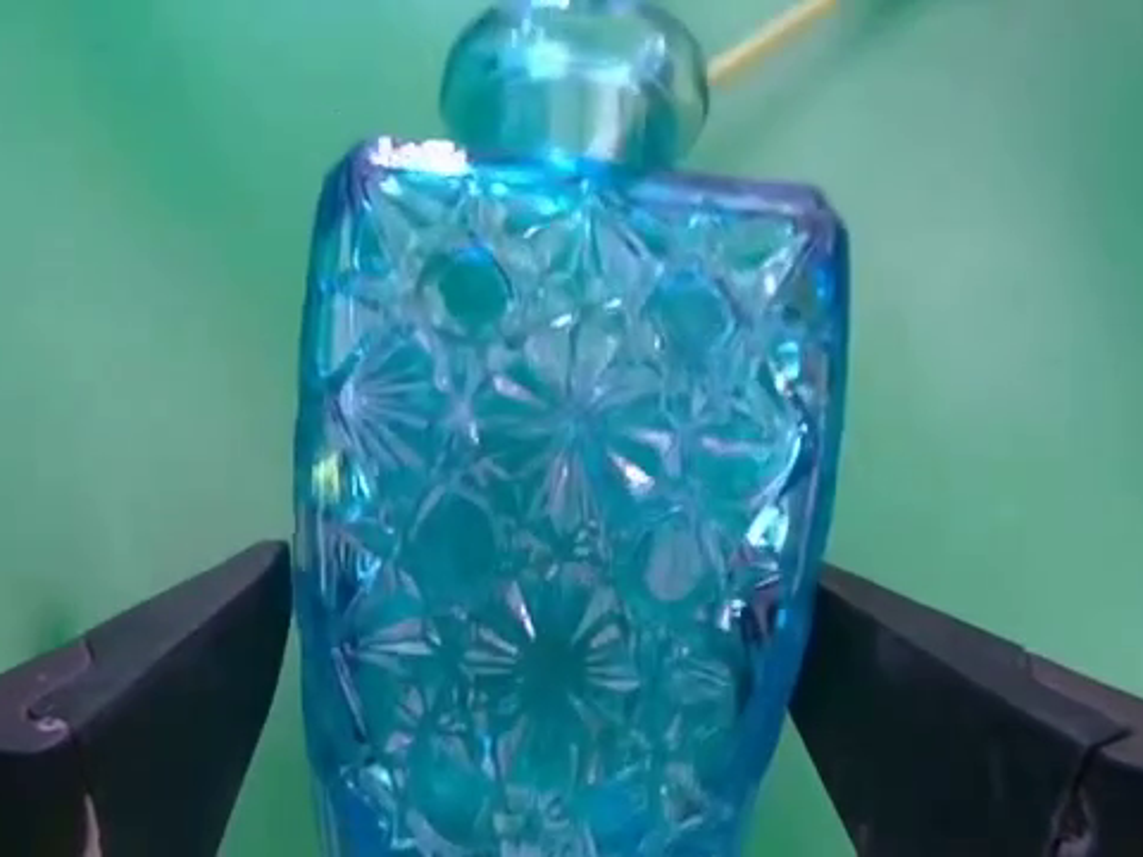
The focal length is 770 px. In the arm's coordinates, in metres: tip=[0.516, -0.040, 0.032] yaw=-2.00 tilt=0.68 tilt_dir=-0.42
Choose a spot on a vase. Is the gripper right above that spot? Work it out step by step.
Vase: pixel (563, 477)
Spot straight below the gripper: (533, 571)
Offset right in the image ≈ 0.003 m
Offset up in the image ≈ 0.008 m
Image right, in the arm's axes = (cos(yaw), sin(yaw)) = (cos(-2.00), sin(-2.00)) = (-0.416, -0.909)
Image up, in the arm's axes = (-sin(yaw), cos(yaw)) = (0.909, -0.416)
Move = offset right × image right + offset up × image up = 0.003 × (-0.416, -0.909) + 0.008 × (0.909, -0.416) = (0.006, -0.006) m
New position = tip + move = (0.516, -0.040) + (0.006, -0.006) = (0.522, -0.046) m
Length of the move = √(0.006² + (-0.006)²) = 0.008 m
Lined up (within 0.02 m)? 0.008 < 0.02, so yes
